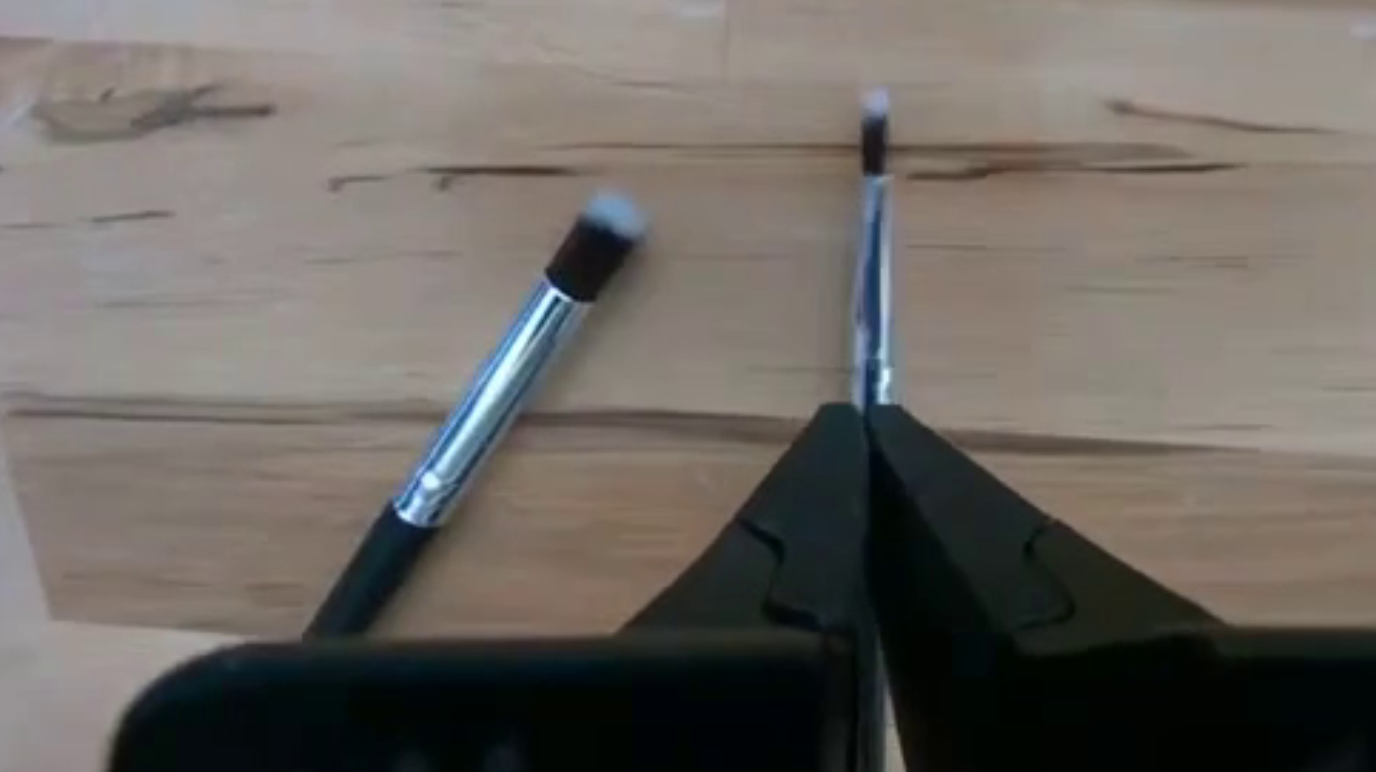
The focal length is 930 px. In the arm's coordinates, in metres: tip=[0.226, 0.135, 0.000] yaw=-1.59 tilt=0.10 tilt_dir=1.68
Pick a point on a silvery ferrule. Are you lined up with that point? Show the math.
Silvery ferrule: pixel (867, 371)
Spot straight below the gripper: (877, 394)
Gap right in the image ≈ -0.001 m
Gap up in the image ≈ 0.004 m
Image right, in the arm's axes = (cos(yaw), sin(yaw)) = (cos(-1.59), sin(-1.59)) = (-0.019, -1.000)
Image up, in the arm's axes = (-sin(yaw), cos(yaw)) = (1.000, -0.019)
Move = gap right * image right + gap up * image up = -0.001 * (-0.019, -1.000) + 0.004 * (1.000, -0.019) = (0.004, 0.001) m
Target = tip + move = (0.226, 0.135) + (0.004, 0.001) = (0.230, 0.136) m
Length of the move = sqrt(0.004^2 + 0.001^2) = 0.004 m
Lined up (within 0.02 m)? 0.004 < 0.02, so yes
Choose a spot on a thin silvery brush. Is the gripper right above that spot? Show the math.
Thin silvery brush: pixel (873, 254)
Spot straight below the gripper: (877, 394)
Gap right in the image ≈ -0.001 m
Gap up in the image ≈ 0.019 m
Image right, in the arm's axes = (cos(yaw), sin(yaw)) = (cos(-1.59), sin(-1.59)) = (-0.019, -1.000)
Image up, in the arm's axes = (-sin(yaw), cos(yaw)) = (1.000, -0.019)
Move = gap right * image right + gap up * image up = -0.001 * (-0.019, -1.000) + 0.019 * (1.000, -0.019) = (0.019, 0.001) m
Target = tip + move = (0.226, 0.135) + (0.019, 0.001) = (0.245, 0.136) m
Length of the move = sqrt(0.019^2 + 0.001^2) = 0.019 m
Lined up (within 0.02 m)? 0.019 < 0.02, so yes
